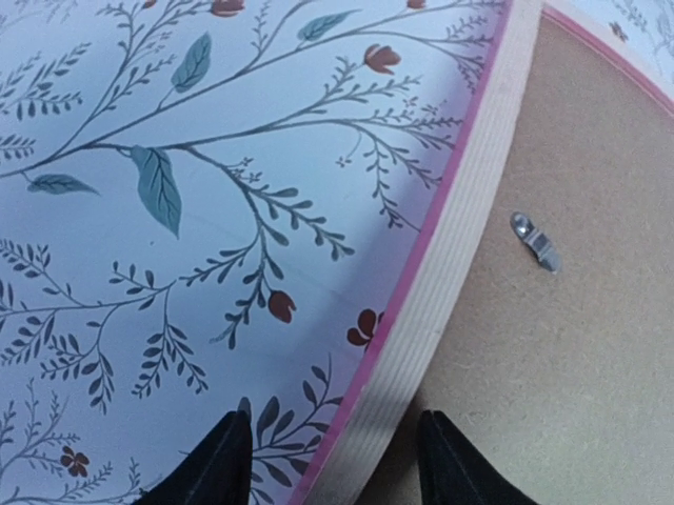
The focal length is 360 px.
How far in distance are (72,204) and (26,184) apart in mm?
32

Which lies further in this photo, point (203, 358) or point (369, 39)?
point (369, 39)

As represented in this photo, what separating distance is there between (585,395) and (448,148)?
11.3 cm

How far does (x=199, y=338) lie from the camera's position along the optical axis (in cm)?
10.9

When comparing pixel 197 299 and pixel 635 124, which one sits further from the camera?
pixel 635 124

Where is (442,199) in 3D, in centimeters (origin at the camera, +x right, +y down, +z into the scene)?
(3.7, -1.6, 11.7)

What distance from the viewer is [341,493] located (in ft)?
0.30

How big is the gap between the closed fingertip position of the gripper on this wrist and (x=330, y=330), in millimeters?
31

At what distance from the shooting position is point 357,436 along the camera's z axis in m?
0.09

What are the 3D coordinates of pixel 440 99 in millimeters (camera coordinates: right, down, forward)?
(42, -58, 127)

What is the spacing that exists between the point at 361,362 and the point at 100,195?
11.2 cm

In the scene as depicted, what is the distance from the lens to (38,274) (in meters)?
0.11

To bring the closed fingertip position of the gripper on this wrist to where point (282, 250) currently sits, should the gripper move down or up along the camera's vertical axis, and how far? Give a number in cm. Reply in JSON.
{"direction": "up", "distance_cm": 5.1}

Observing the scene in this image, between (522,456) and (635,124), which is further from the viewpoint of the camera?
(635,124)

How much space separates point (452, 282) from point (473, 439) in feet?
0.19

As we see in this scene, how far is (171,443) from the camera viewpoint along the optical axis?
10.2 centimetres

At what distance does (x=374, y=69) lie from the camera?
0.13 meters

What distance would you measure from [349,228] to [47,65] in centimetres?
17.1

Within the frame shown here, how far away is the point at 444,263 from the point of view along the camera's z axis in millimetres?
109

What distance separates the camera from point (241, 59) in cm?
12.6

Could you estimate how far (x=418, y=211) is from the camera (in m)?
0.12

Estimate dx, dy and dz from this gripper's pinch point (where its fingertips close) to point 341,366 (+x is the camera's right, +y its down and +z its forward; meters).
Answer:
(0.002, -0.014, 0.016)

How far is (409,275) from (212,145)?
0.268 feet

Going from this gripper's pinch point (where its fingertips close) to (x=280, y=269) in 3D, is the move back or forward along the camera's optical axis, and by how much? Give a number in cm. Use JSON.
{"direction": "forward", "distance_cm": 2.0}

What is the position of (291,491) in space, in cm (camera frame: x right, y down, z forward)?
(-1.4, 8.3, 10.2)
